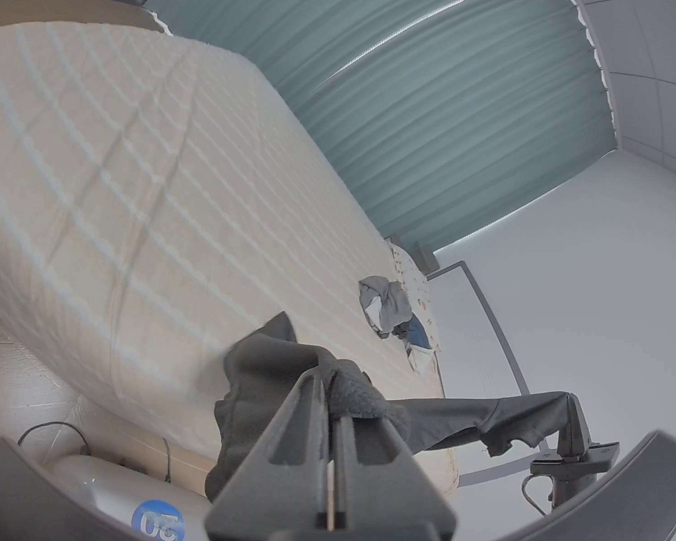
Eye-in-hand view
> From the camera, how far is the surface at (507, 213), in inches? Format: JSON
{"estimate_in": 71.1}
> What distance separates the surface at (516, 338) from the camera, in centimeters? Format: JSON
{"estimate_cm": 113.2}
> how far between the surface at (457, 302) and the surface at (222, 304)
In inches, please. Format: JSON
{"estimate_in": 62.4}
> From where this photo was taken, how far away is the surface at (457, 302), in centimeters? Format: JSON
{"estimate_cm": 154.8}
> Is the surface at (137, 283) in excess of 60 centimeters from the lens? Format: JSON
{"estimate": false}
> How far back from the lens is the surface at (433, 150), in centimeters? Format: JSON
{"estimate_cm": 156.0}
